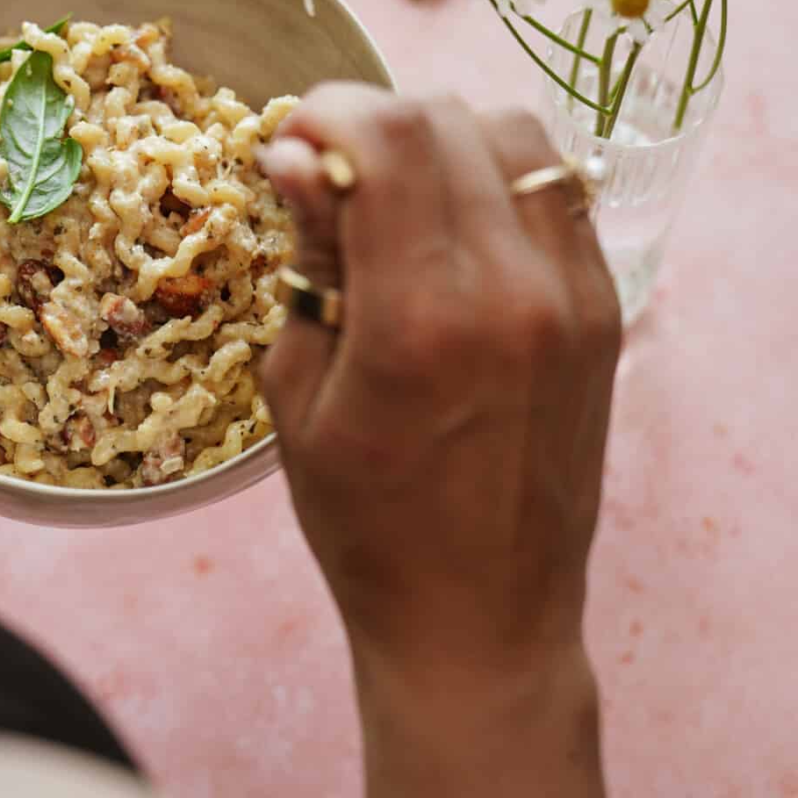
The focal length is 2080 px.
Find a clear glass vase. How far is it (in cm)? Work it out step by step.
Position in the image: (635, 139)
Endpoints: (625, 34), (635, 318)
Apparent size = sqrt((635 - 625)^2 + (318 - 34)^2) = 284 px
Real size: about 8.9 cm
Depth = focal length * real size / apparent size = 2080 * 8.9 / 284 = 65.2 cm
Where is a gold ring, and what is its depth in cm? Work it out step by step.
Position in the image: (567, 179)
Endpoints: (511, 183), (600, 183)
Apparent size = 600 - 511 = 89 px
Real size: about 2.1 cm
Depth = focal length * real size / apparent size = 2080 * 2.1 / 89 = 49.1 cm
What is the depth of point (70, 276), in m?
0.60
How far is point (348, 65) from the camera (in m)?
0.61
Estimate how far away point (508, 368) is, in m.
0.48
